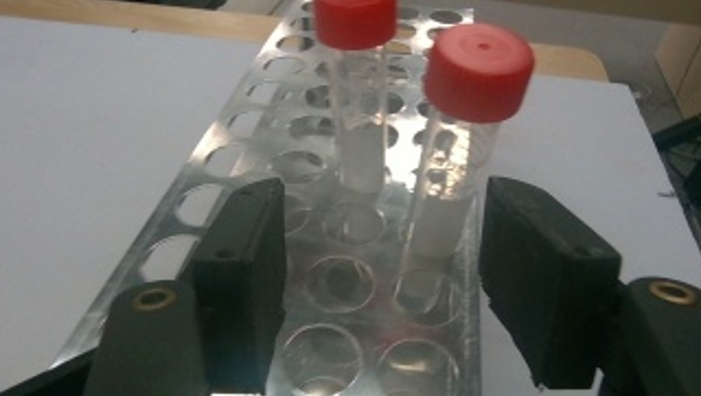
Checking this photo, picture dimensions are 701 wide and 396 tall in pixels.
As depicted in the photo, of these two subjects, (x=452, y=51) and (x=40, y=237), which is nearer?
(x=452, y=51)

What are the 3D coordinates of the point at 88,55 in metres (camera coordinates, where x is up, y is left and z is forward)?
(0.111, 0.203, 0.374)

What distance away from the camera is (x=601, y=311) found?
74 mm

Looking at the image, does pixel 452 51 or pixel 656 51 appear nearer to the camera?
pixel 452 51

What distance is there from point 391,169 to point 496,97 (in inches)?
2.89

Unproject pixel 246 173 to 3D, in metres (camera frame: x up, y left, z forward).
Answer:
(0.008, 0.036, 0.165)

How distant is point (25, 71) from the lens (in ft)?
1.16

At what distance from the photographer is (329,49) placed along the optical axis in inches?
4.83

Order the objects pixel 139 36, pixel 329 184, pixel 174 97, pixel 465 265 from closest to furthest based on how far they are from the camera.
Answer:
pixel 465 265
pixel 329 184
pixel 174 97
pixel 139 36

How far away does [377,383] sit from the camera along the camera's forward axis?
0.11 meters

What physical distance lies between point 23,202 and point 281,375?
0.22 metres

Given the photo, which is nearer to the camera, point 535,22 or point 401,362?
point 401,362

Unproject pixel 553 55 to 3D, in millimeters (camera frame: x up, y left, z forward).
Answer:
(128, -182, 433)

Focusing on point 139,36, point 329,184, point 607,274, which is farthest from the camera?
point 139,36

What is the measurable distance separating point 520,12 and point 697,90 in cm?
92.3

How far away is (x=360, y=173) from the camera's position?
15.1 cm

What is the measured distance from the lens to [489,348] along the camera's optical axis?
19.7 centimetres

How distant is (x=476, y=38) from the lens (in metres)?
0.10

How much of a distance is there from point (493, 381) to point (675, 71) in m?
1.91

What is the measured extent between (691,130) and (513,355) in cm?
130.6

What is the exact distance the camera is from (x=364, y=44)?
11.9 cm

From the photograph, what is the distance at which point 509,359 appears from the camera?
0.637ft
